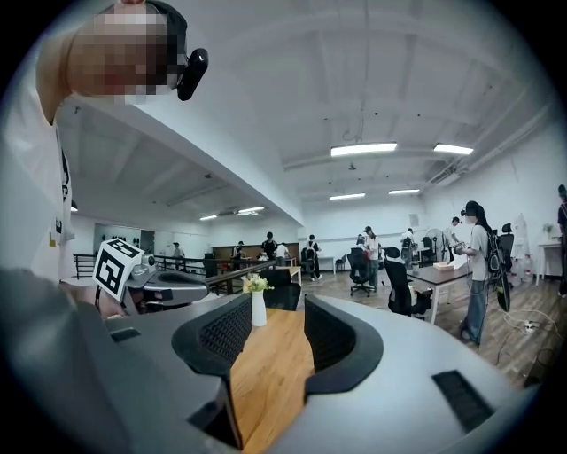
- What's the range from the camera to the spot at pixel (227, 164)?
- The camera is 55.3 inches from the spot at pixel (227, 164).
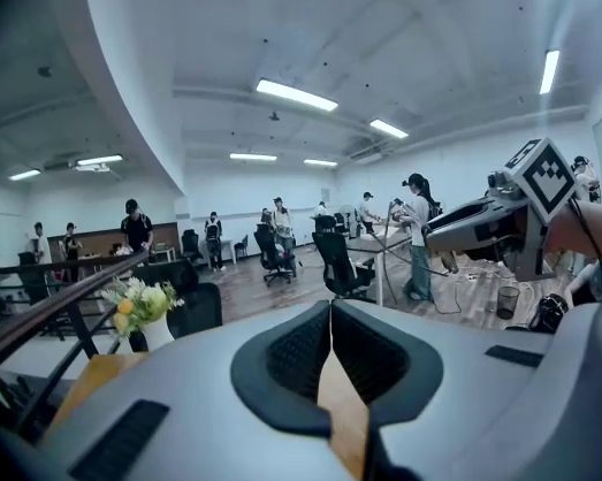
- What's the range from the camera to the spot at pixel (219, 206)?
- The camera is 206.0 inches from the spot at pixel (219, 206).
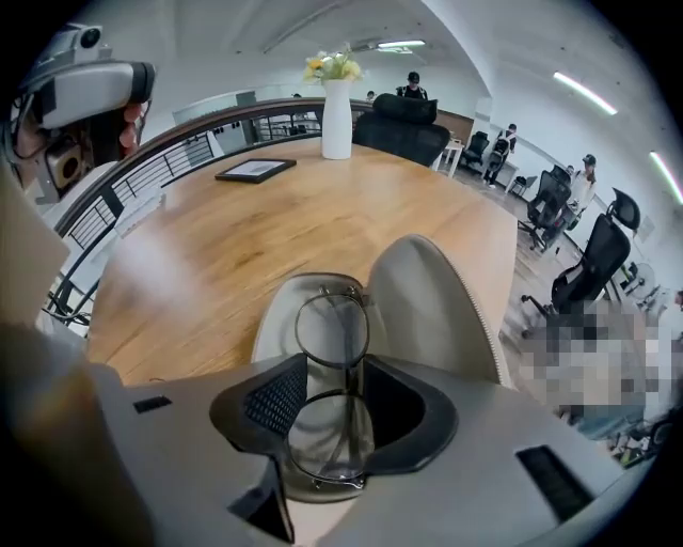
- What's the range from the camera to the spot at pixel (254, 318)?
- The camera is 5.8 inches from the spot at pixel (254, 318).
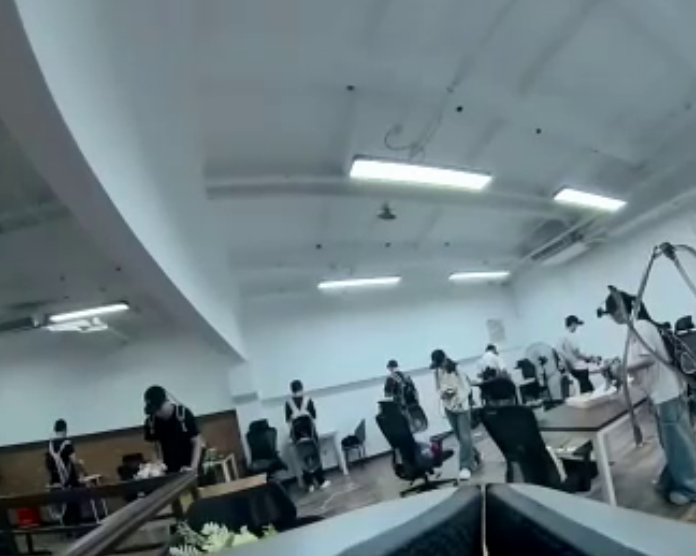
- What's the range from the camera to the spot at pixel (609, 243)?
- The camera is 172.7 inches from the spot at pixel (609, 243).
